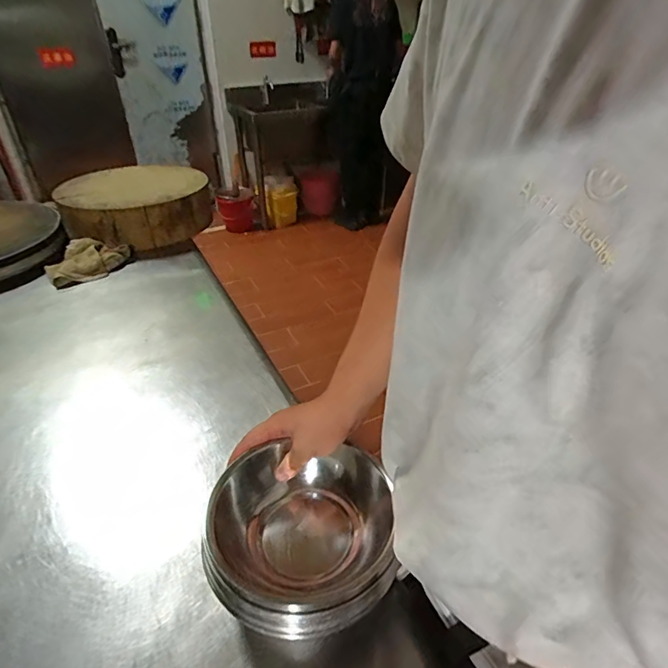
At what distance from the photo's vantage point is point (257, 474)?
0.493 metres

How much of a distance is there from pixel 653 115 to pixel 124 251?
1187mm

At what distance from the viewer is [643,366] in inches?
6.34

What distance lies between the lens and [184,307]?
93.4 centimetres

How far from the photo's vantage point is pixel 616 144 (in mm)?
156

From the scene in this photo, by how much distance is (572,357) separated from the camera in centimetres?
19.1

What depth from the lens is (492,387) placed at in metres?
0.219

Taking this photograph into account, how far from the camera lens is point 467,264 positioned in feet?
0.758

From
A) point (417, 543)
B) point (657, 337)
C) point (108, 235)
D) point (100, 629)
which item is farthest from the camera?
point (108, 235)

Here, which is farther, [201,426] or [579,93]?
[201,426]

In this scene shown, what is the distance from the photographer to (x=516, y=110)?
0.185 metres

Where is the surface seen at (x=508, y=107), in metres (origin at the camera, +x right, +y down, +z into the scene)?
(0.075, -0.097, 0.190)

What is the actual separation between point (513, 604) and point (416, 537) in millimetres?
67

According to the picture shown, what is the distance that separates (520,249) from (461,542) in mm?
181

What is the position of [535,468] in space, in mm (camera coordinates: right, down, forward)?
(104, 69, 228)

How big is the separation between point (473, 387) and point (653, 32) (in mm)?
151

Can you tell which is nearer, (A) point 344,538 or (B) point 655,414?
(B) point 655,414

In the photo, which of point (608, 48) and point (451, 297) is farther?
point (451, 297)

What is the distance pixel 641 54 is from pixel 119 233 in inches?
47.23

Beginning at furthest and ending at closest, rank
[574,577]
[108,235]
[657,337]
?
1. [108,235]
2. [574,577]
3. [657,337]

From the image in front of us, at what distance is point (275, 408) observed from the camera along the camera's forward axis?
27.08 inches

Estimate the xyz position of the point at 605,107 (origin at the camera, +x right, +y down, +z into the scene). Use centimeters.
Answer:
(9.6, -8.0, 15.6)

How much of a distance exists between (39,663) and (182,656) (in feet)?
0.444
